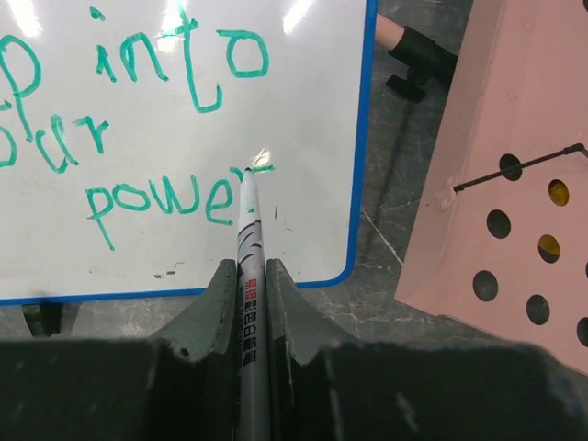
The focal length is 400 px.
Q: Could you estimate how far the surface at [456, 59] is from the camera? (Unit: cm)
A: approx. 32.8 centimetres
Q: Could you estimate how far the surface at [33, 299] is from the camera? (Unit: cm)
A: approx. 27.8 centimetres
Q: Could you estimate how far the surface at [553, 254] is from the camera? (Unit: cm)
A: approx. 28.4 centimetres
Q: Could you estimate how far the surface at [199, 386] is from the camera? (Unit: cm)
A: approx. 4.1 centimetres
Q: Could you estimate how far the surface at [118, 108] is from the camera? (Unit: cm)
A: approx. 21.1 centimetres
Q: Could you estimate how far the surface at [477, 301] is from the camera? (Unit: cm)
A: approx. 25.6 centimetres
